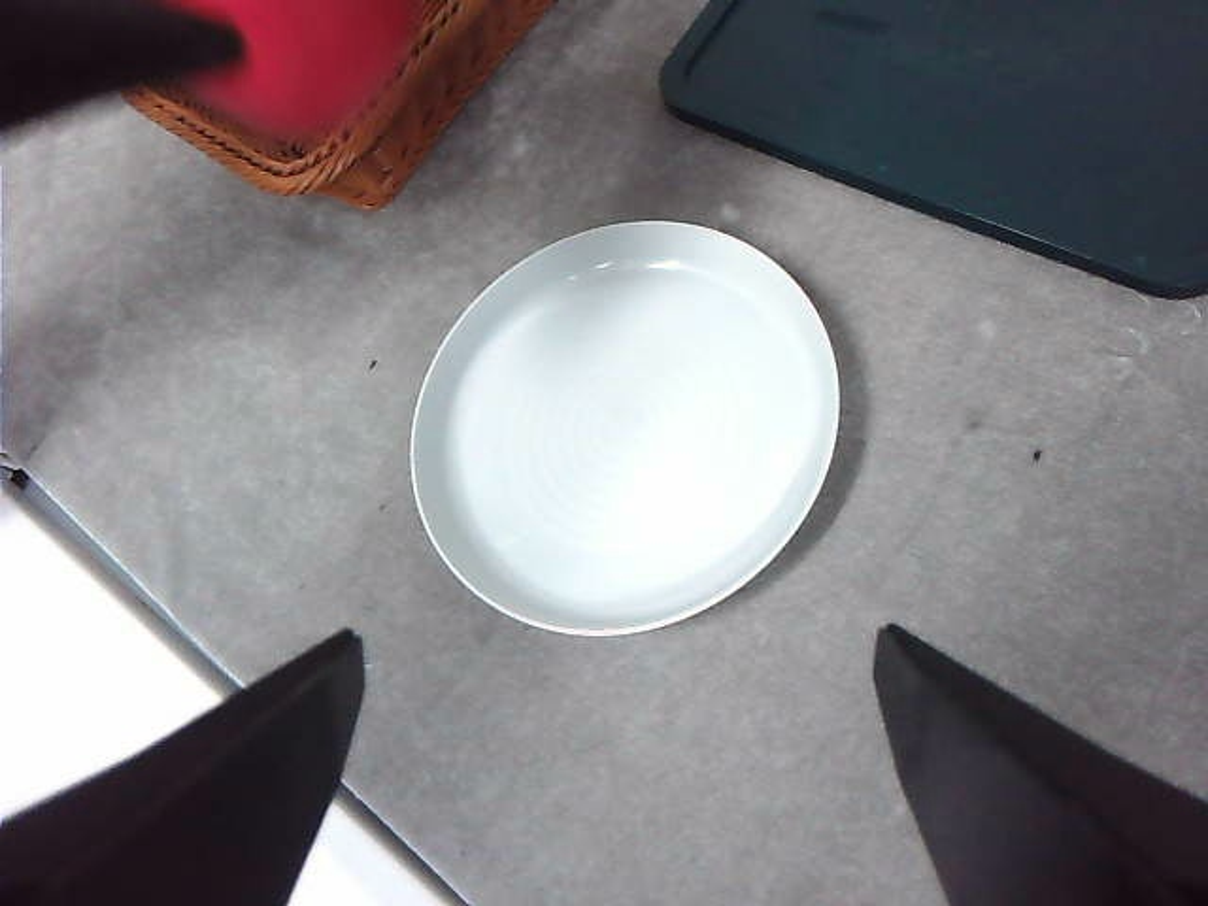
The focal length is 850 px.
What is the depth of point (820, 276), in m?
0.369
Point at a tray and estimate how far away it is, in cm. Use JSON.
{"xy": [984, 116], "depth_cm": 36.9}
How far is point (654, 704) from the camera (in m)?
0.326
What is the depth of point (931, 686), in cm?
10.2
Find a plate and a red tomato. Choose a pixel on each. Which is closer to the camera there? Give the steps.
Plate: pixel (623, 427), depth ≈ 36.8 cm
Red tomato: pixel (321, 59), depth ≈ 23.9 cm
Comparison: 23.9 < 36.8
Closer to the camera: red tomato
